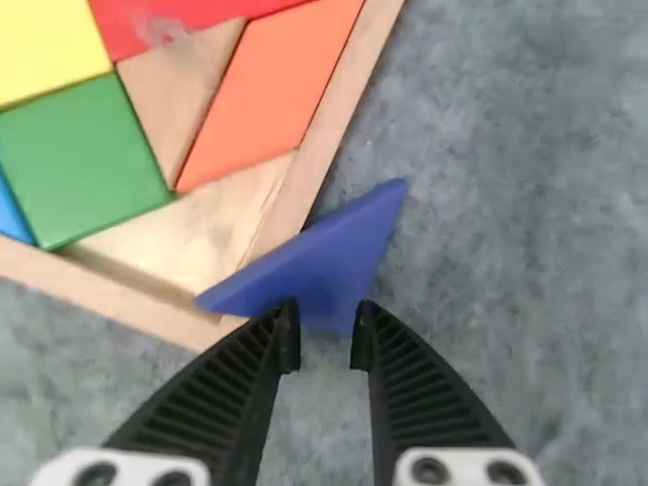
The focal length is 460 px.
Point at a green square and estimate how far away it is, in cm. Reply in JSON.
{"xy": [76, 156], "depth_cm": 11.9}
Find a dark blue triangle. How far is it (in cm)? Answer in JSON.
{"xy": [314, 257], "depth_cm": 12.8}
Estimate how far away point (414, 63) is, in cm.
13.9
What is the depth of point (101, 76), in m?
0.118
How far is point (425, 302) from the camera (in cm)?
14.5
